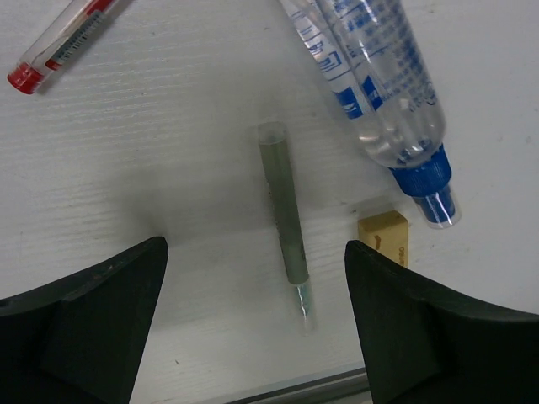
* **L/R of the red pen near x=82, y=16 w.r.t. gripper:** left
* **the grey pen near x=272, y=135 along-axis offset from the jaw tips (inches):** 1.1
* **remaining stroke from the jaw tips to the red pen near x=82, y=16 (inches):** 1.2
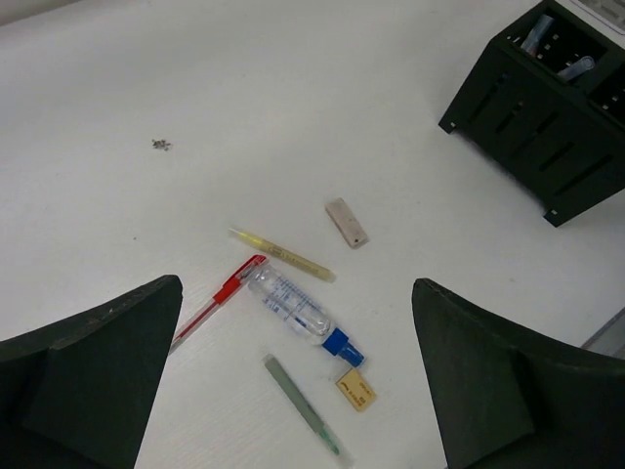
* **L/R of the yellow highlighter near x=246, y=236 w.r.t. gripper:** left
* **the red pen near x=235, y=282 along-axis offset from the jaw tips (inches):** 5.0
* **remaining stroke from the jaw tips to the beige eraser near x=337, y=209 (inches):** 8.2
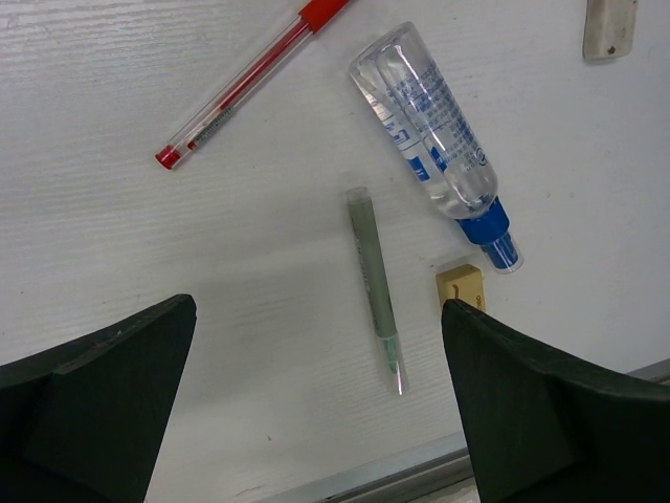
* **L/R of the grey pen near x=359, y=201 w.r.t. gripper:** right
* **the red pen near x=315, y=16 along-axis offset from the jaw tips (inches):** 4.0
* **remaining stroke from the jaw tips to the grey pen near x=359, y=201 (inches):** 2.6
